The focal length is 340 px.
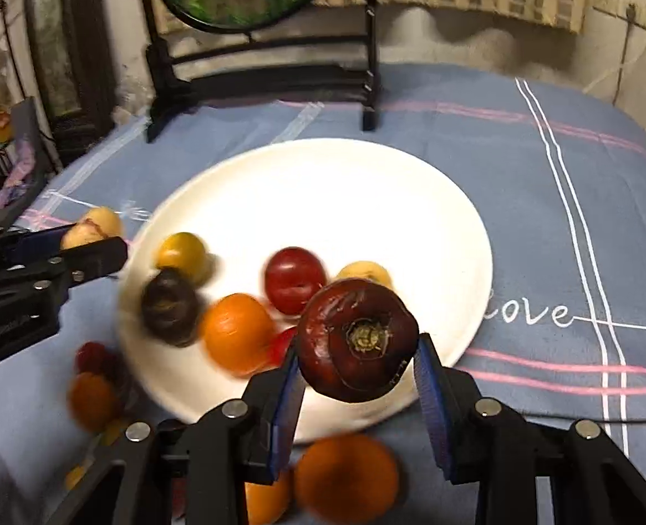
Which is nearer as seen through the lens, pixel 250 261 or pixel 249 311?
pixel 249 311

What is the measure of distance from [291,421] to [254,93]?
1.564 feet

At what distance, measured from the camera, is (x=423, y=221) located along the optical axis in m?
0.246

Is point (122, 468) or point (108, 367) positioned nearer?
point (122, 468)

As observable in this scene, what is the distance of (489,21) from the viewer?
0.719m

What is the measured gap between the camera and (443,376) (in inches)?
3.42

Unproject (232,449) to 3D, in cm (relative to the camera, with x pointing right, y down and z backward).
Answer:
(-2.1, 4.1, -6.5)

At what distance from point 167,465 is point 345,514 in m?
0.089

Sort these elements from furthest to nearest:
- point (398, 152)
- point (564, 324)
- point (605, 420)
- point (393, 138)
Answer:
point (393, 138)
point (398, 152)
point (564, 324)
point (605, 420)

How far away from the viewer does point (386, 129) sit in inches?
14.80

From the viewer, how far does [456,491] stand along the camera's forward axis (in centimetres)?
13.1

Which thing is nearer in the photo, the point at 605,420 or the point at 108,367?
the point at 605,420

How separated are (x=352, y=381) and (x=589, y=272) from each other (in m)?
0.212

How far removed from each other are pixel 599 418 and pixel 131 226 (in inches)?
15.44

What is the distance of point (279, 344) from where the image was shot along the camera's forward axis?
6.73 inches

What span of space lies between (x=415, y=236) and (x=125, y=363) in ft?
0.753

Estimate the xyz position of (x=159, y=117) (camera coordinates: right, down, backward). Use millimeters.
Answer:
(-269, -228, -469)

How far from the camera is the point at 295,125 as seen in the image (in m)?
0.414

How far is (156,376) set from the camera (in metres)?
0.170

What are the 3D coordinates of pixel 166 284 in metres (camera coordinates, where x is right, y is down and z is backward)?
(-0.100, 0.014, -0.201)

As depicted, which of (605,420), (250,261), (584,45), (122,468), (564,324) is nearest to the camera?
(122,468)

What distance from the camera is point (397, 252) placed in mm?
237

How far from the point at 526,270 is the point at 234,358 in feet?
0.651
